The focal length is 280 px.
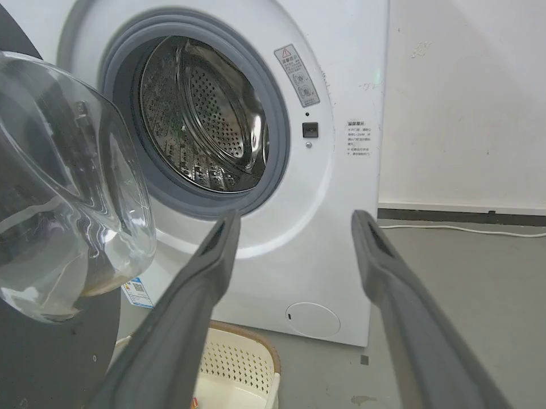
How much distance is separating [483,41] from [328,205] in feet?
2.103

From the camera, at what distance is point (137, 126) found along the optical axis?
568mm

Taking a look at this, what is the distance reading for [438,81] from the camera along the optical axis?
737 mm

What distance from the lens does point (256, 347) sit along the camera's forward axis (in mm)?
483

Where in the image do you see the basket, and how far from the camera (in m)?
(236, 363), 0.526 m

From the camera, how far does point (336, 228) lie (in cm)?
44.4

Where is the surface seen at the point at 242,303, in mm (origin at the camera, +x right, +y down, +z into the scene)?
(-66, 215, 600)

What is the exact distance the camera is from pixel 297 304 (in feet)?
1.810

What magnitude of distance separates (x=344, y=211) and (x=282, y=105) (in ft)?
0.590

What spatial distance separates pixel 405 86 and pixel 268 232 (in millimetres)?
583

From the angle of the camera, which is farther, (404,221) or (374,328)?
(404,221)

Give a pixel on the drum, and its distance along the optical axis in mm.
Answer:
(198, 114), 733 mm

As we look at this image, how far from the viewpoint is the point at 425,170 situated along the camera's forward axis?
2.748 feet

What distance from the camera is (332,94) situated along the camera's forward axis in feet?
1.190

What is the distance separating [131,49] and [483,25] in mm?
779

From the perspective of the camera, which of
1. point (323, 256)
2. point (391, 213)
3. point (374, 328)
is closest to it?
point (323, 256)

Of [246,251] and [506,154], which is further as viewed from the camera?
[506,154]

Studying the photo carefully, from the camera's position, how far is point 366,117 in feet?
1.184

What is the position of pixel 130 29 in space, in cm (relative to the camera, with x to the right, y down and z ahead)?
(-20.6, -25.5, 43.4)
